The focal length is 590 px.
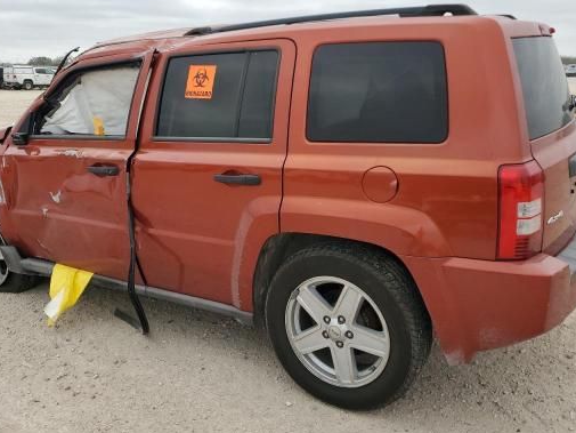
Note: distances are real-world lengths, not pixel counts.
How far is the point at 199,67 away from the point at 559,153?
1889 mm

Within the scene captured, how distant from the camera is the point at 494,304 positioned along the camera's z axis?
101 inches

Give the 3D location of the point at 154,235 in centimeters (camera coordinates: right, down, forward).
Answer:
(-78, 11, 344)

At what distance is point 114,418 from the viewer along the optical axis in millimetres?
2938

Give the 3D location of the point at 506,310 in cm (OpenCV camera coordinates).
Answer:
(91, 39, 255)

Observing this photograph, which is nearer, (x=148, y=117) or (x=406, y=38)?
(x=406, y=38)

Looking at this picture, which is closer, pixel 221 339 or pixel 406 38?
pixel 406 38

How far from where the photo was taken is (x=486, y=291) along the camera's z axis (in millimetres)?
2555

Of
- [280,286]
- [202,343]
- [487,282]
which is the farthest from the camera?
[202,343]

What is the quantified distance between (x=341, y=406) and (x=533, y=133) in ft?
5.17

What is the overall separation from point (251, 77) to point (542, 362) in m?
2.29

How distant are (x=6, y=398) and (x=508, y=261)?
258 cm

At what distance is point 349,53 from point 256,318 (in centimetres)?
145

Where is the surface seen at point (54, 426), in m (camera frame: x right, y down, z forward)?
(-1.14, 1.02, 2.87)

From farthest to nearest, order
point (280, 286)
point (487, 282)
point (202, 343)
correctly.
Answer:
point (202, 343), point (280, 286), point (487, 282)

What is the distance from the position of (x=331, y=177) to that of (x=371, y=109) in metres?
0.36

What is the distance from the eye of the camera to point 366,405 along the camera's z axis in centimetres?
294

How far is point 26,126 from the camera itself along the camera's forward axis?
4.03m

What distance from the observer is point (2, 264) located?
4.46 m

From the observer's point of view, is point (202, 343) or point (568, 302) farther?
point (202, 343)

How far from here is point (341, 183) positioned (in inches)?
108

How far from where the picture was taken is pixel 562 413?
3021 millimetres

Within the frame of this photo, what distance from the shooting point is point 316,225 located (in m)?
2.83
